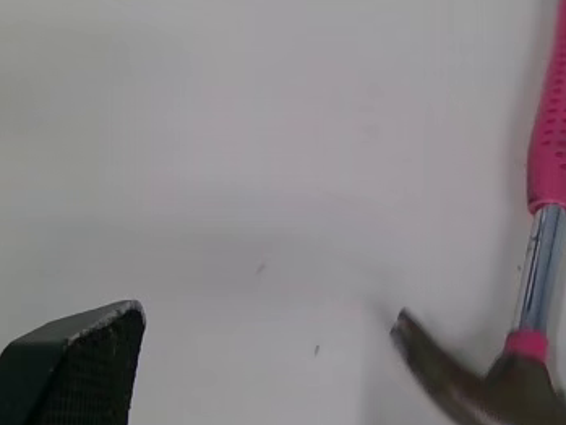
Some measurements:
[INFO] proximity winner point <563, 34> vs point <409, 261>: point <409, 261>
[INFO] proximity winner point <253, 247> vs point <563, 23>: point <253, 247>
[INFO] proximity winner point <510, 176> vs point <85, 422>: point <85, 422>
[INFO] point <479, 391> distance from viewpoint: 17.4 cm
